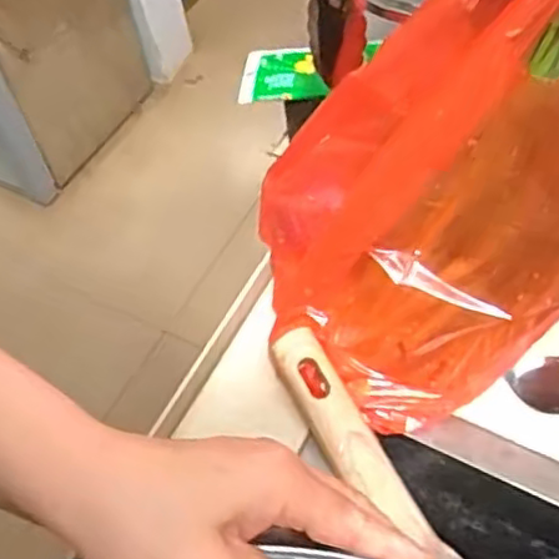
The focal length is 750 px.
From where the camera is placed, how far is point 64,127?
186.0 cm

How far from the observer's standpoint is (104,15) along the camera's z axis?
5.479ft

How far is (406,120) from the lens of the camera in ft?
1.31

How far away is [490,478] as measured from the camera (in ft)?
1.44

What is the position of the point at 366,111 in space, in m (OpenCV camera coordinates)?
(0.049, -0.094, 0.414)

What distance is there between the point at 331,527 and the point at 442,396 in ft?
0.54

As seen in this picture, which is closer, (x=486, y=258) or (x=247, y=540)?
(x=247, y=540)

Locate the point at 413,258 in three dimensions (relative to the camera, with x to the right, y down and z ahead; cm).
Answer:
(7.2, -1.1, 39.6)

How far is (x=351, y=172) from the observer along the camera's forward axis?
1.442 ft

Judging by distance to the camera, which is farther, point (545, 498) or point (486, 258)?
point (545, 498)

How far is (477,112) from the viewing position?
1.206ft

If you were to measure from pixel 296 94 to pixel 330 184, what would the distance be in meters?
0.16

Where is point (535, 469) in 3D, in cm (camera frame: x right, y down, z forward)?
(15.1, 11.2, 43.5)

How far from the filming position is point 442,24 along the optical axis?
351mm

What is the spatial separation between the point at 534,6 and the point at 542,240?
0.11 m

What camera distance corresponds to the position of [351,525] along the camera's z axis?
30.0 centimetres

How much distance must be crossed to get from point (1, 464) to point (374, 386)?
218 millimetres

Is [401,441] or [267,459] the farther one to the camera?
[401,441]

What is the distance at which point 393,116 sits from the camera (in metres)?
0.40

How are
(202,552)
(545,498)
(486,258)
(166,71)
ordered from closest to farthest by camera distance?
1. (202,552)
2. (486,258)
3. (545,498)
4. (166,71)

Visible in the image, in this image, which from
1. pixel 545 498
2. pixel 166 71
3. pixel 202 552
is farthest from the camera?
pixel 166 71

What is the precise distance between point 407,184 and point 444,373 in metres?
0.11

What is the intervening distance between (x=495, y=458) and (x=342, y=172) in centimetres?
19.3
